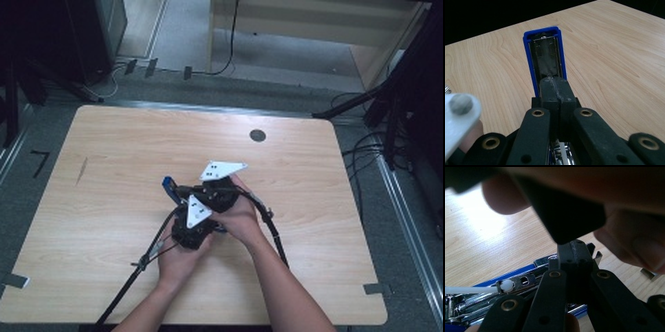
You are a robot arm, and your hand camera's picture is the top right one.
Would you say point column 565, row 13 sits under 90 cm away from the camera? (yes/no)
yes
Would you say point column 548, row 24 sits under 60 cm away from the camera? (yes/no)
yes
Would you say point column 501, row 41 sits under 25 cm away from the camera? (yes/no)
no
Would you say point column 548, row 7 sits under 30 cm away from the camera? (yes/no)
no
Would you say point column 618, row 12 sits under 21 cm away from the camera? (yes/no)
no
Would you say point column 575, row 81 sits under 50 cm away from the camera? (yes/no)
yes
